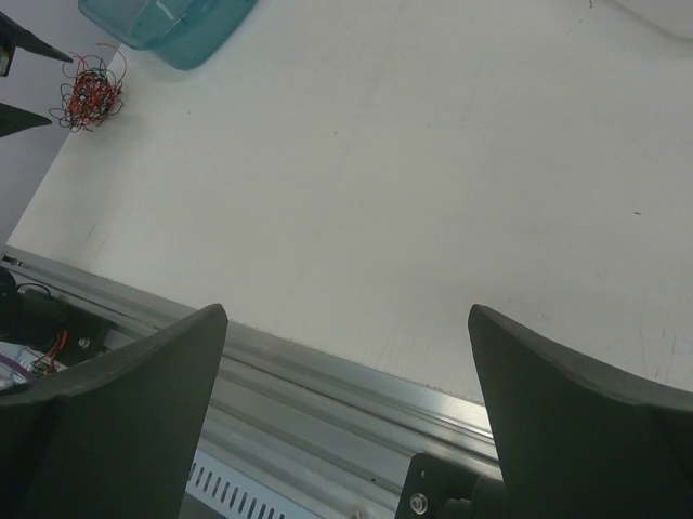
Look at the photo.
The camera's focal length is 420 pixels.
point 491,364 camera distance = 127 millimetres
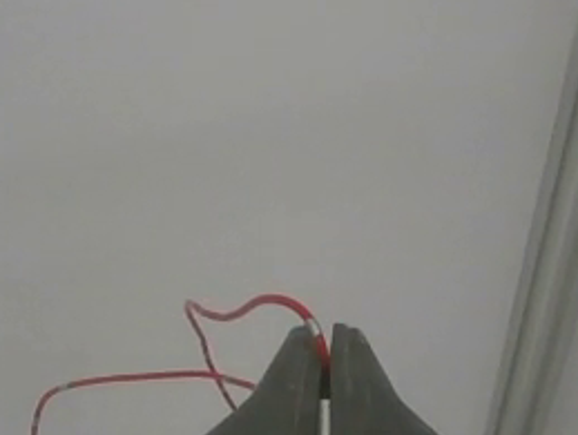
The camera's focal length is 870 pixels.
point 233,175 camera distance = 443 millimetres
